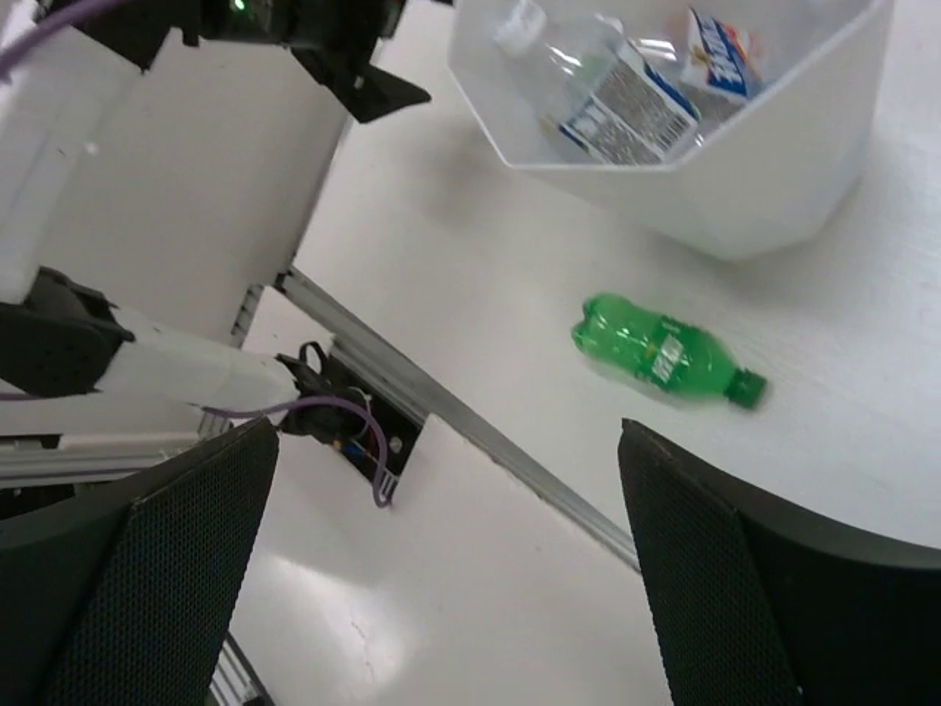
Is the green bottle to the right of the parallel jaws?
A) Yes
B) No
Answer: A
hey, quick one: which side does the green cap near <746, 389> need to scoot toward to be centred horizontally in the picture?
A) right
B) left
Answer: B
